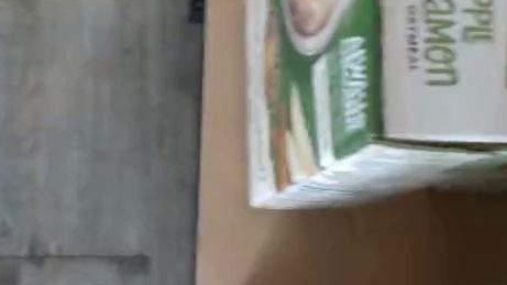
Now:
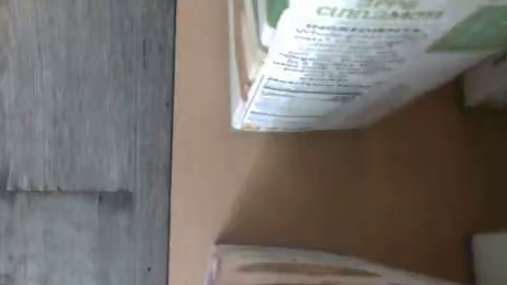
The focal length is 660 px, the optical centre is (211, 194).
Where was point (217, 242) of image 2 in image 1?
out of view
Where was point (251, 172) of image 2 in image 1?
[264, 243]
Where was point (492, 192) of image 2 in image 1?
[455, 260]
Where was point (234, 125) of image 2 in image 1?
[255, 205]
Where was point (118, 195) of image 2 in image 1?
[136, 259]
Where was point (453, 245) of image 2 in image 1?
out of view
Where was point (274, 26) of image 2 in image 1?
[337, 159]
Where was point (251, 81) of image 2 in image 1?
[293, 182]
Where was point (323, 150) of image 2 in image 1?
[322, 225]
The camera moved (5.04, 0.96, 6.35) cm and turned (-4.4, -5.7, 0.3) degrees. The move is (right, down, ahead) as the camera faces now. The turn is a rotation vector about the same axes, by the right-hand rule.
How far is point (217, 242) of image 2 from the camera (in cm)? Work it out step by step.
Same point in image 1: out of view, so can't triangulate
Estimated depth: about 32.3 cm
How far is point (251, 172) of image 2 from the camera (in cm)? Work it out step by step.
Same point in image 1: (264, 243)
Lens distortion: small
With the camera's turn undone = (264, 243) rotated by (4.4, 5.7, -0.3) degrees = (331, 192)
Disparity in x = 331 - 251 = 80 px
Pixels from centre = 331 - 211 = 120 px
Depth = (focal length * move right - pixels from centre * move ahead) / disparity = (660 * 5.04 - 120 * 6.35) / 80 = (3326.4 - 762) / 80 = 2564.4 / 80 = 32.1 cm
